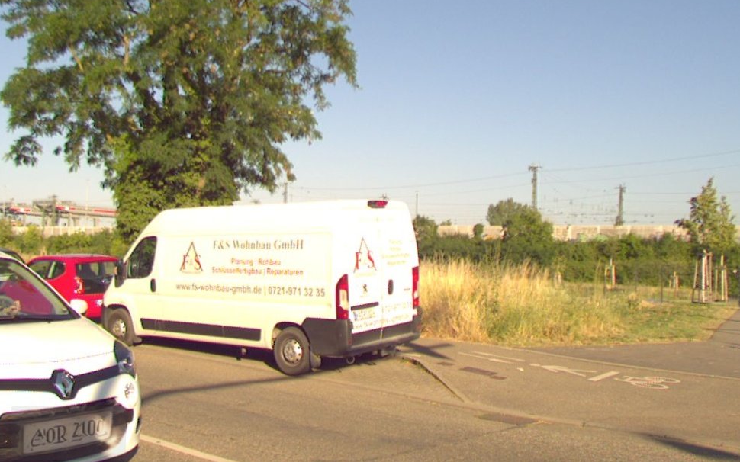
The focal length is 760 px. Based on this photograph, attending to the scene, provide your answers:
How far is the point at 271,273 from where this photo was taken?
11.0m

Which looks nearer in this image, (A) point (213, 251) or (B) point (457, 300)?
(A) point (213, 251)

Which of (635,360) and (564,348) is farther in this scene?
(564,348)

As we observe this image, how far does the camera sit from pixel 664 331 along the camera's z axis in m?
20.3

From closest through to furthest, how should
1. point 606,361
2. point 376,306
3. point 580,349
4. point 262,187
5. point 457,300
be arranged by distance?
1. point 376,306
2. point 606,361
3. point 580,349
4. point 457,300
5. point 262,187

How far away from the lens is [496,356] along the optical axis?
13040 mm

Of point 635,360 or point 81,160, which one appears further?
point 81,160

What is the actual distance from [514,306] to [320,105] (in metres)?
13.6

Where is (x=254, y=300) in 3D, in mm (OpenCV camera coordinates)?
(-1719, 1008, 11158)

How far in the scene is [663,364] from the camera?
42.7ft

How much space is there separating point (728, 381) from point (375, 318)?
5127 mm

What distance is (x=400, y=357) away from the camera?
1198 centimetres

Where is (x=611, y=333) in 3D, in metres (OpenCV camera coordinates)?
(5.32, 2.22, 17.50)

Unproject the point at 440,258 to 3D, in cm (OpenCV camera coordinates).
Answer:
(149, 58, 1665)

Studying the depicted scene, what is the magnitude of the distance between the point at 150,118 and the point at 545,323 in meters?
13.4

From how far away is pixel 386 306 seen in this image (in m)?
11.2

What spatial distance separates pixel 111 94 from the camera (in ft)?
81.1

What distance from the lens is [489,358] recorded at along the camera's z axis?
41.6ft

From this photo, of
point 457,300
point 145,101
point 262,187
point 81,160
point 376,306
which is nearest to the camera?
point 376,306

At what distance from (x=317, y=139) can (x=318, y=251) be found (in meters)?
13.6

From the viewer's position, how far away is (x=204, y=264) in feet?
38.5

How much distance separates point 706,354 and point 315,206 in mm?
8412

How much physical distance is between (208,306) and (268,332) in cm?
125
